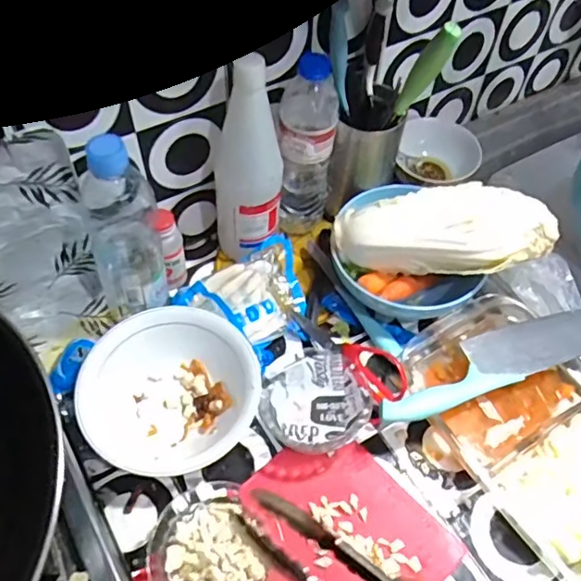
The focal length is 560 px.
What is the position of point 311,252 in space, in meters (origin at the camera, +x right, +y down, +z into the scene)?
(0.024, -0.045, 0.658)

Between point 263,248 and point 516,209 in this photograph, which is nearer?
point 516,209

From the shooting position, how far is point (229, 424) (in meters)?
0.544

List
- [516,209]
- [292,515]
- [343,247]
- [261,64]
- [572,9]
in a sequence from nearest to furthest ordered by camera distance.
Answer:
[292,515]
[261,64]
[516,209]
[343,247]
[572,9]

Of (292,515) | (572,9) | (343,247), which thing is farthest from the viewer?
(572,9)

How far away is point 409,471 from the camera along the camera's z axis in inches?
21.47

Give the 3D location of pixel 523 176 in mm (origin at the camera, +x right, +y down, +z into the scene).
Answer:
(290, -143, 699)

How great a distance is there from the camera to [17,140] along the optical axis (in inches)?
17.85

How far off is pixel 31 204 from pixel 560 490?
55.7 cm

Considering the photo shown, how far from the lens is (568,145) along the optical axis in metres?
0.747

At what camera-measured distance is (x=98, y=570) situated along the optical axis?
0.386m

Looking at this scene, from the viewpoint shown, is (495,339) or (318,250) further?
(318,250)

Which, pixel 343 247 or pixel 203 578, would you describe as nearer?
pixel 203 578

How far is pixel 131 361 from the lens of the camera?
1.913 feet

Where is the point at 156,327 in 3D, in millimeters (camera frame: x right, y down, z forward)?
(-139, 38, 583)

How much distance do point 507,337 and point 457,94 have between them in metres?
0.355

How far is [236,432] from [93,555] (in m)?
0.176

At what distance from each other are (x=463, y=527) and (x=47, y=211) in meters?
0.494

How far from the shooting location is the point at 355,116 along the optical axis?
0.623 meters

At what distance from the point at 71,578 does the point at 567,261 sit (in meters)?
0.579

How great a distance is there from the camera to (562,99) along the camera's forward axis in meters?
0.793

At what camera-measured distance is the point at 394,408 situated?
519mm

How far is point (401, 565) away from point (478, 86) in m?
0.598
